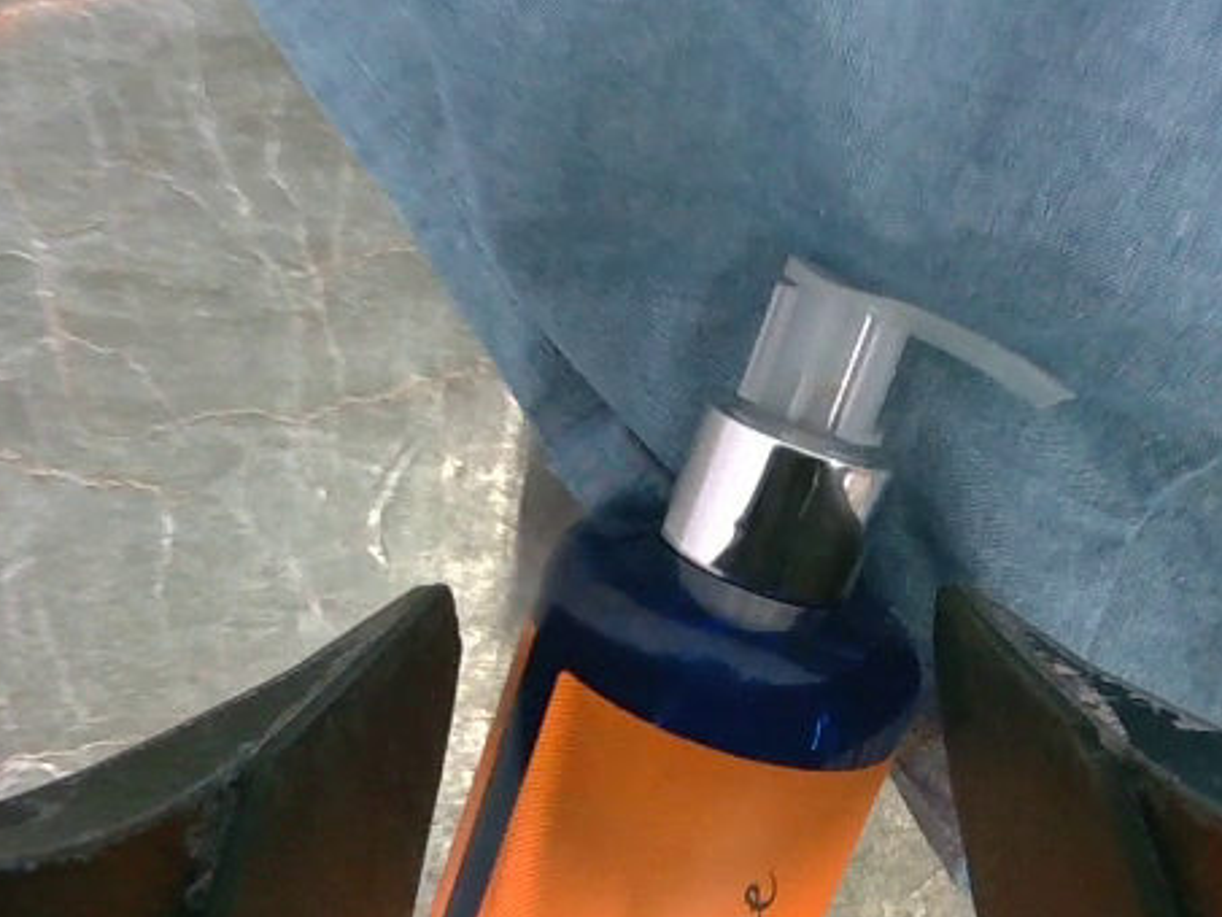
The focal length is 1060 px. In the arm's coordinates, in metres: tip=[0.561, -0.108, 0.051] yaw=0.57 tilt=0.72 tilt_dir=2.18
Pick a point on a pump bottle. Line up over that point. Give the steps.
Pump bottle: at (710, 697)
Going straight down, the gripper lands at: (690, 603)
Error right in the picture ≈ 0.004 m
Error up in the picture ≈ -0.004 m
Picture right, in the arm's axes = (cos(yaw), sin(yaw)) = (cos(0.57), sin(0.57)) = (0.842, 0.540)
Picture up, in the arm's axes = (-sin(yaw), cos(yaw)) = (-0.540, 0.842)
Move = error right × picture right + error up × picture up = 0.004 × (0.842, 0.540) + (-0.004) × (-0.540, 0.842) = (0.006, -0.001) m
Target = tip + move = (0.561, -0.108) + (0.006, -0.001) = (0.567, -0.109) m
Length of the move = √(0.006² + (-0.001)²) = 0.006 m
Already lined up (within 0.02 m)? 0.006 < 0.02, so yes
